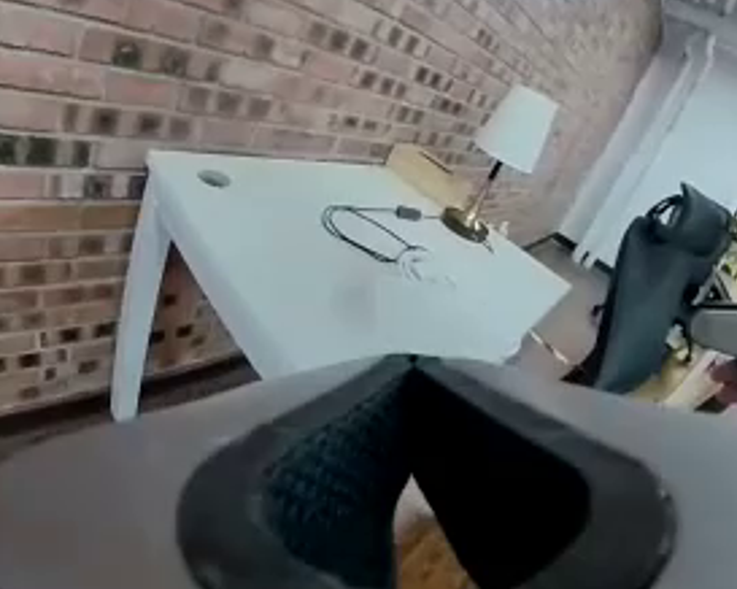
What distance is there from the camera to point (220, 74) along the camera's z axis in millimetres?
618

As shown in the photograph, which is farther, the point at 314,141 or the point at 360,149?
the point at 360,149

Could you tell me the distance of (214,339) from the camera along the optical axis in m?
1.153

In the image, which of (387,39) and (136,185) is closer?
(136,185)

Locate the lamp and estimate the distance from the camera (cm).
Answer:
[514,133], 80.8 cm

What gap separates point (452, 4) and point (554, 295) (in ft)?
2.555

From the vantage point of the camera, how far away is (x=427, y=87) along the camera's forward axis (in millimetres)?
1022

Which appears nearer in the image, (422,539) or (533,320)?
(533,320)

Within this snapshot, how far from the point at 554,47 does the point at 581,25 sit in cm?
28.3

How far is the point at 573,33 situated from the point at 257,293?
70.99 inches

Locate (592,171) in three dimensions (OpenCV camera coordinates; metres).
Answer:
(2.260, -1.130, 3.599)

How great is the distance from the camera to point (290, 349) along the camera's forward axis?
0.461 m

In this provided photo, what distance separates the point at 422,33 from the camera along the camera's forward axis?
854 mm

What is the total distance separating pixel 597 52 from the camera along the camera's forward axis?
1788 millimetres

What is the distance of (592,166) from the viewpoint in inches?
138.41

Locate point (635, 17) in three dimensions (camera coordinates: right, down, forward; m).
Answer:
(1.799, -1.724, 1.922)

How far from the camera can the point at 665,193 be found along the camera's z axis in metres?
3.192

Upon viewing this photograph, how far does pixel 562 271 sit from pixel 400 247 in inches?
125.24
